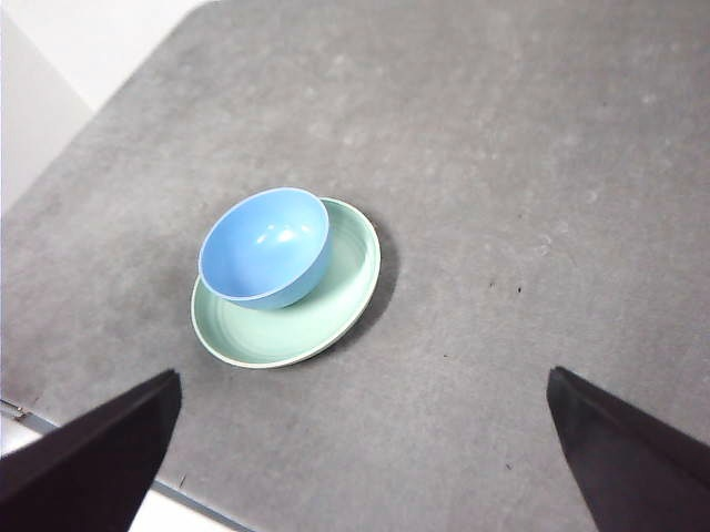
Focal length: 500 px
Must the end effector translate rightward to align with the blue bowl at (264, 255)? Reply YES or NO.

NO

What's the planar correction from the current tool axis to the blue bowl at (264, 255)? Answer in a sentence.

The sideways and vertical offset from the gripper's axis to the blue bowl at (264, 255) is 4.1 inches left and 4.3 inches down.

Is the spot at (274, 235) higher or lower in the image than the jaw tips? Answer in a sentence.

The spot at (274, 235) is higher in the image.

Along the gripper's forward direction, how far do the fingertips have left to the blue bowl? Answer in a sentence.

The remaining forward travel before the fingers are even with the blue bowl is 15.2 inches.

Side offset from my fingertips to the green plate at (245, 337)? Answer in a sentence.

Lining my fingers up with the green plate takes a sideways move of 4.5 inches left.

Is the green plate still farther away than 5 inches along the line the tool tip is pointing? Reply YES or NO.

YES

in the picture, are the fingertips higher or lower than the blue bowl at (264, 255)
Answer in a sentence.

The fingertips are lower in the picture.

